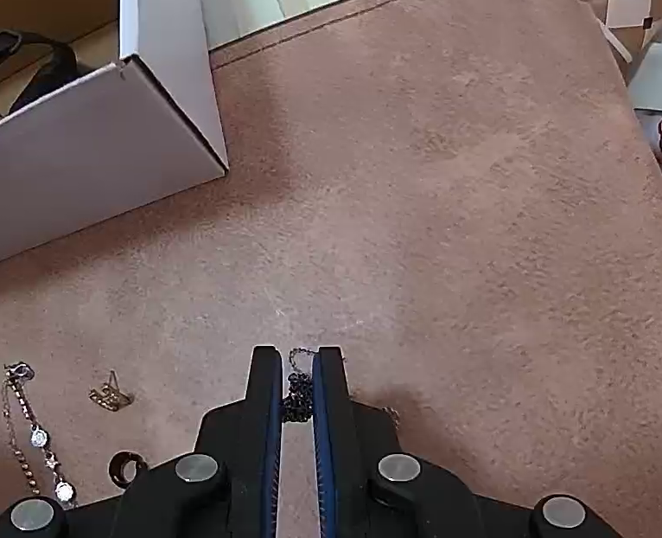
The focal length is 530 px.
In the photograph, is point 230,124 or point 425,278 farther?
point 230,124

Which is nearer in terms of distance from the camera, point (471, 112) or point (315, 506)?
point (315, 506)

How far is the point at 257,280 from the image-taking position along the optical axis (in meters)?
0.177

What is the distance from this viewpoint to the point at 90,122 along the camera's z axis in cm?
14.3

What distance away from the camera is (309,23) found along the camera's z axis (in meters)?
0.207

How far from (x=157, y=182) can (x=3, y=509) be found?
147 millimetres

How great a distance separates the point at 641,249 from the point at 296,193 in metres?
0.119

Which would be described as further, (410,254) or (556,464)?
(410,254)

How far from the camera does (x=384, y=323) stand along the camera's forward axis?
16.3 cm

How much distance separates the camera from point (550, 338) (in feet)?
0.494

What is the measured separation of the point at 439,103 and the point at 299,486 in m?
0.137

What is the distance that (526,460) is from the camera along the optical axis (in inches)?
5.57

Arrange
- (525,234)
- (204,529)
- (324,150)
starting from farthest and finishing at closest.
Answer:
(324,150), (525,234), (204,529)

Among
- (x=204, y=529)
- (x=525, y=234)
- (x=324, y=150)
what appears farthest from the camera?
(x=324, y=150)

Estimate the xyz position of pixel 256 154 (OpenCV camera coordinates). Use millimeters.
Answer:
(-27, -42, 192)

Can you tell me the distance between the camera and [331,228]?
17.6 centimetres

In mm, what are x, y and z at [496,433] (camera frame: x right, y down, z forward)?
(49, 48, 146)

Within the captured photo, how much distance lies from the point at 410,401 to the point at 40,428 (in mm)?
137

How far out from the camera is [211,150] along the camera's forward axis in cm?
17.6

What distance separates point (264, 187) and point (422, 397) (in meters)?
0.091

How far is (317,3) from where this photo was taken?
0.210 meters

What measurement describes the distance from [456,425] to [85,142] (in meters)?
0.142

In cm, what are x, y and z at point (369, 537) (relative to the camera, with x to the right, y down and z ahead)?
(0.6, 3.7, 6.8)
